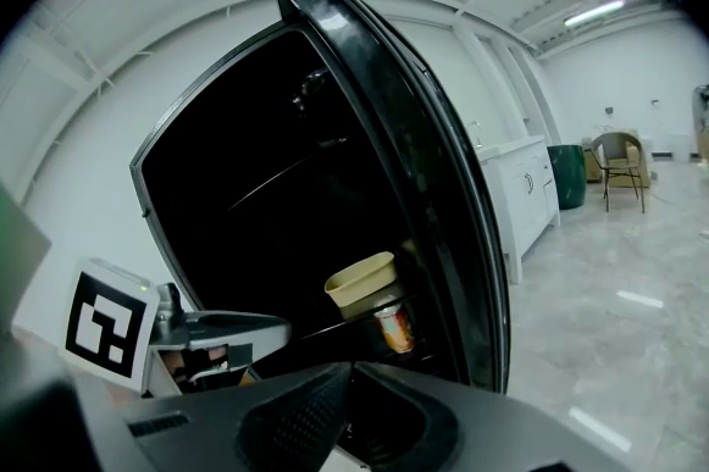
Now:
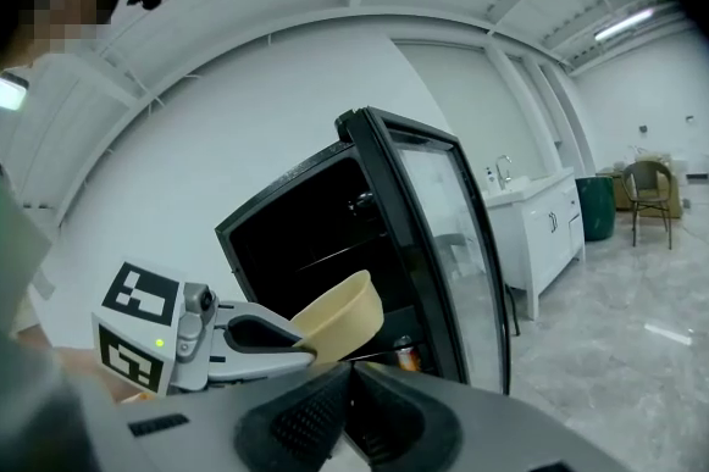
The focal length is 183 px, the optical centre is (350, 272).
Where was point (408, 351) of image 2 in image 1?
[392, 313]
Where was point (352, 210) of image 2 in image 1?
[297, 104]
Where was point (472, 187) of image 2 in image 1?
[451, 110]
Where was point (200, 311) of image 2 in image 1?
moved
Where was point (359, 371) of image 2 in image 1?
on the gripper
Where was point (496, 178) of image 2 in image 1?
hidden
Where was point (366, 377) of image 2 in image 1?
on the gripper
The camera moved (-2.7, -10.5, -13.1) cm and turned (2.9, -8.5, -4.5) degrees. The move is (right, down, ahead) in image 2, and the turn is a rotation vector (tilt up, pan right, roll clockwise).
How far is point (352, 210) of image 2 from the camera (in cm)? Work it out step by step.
Same point in image 1: (297, 104)
Lens distortion: too large to triangulate
Depth by eye ≈ 34.7 cm
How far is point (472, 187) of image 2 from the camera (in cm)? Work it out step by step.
Same point in image 1: (451, 110)
Lens distortion: too large to triangulate
Depth by eye ≈ 41.6 cm
